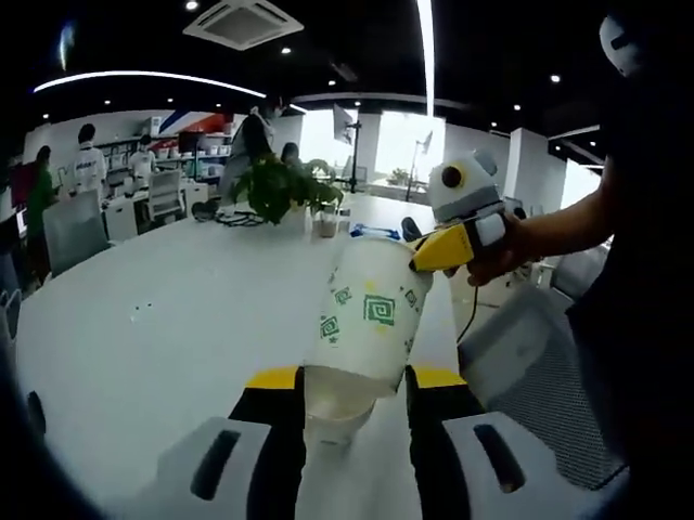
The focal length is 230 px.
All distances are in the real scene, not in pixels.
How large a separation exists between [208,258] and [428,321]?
60.5 cm

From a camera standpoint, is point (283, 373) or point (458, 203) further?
point (458, 203)

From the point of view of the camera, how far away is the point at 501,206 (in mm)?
189

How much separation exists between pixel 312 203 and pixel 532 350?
0.779 m

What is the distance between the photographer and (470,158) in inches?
8.19

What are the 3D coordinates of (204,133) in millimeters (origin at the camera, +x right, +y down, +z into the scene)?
(-2672, -2283, 3027)

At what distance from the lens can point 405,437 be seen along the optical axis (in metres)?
0.211

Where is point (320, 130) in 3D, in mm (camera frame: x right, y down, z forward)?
(-840, -3346, 5202)

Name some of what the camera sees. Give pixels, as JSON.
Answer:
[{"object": "white table", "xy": [140, 324]}]

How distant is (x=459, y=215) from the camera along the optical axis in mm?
225

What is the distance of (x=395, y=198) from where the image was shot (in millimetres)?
3483

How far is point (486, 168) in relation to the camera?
8.35 inches

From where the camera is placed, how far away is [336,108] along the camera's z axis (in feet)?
5.921

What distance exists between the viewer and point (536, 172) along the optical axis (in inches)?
134.60

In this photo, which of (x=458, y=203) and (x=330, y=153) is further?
(x=330, y=153)

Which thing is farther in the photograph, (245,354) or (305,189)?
(305,189)

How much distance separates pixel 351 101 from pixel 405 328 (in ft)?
20.337

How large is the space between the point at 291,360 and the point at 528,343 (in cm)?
36.0
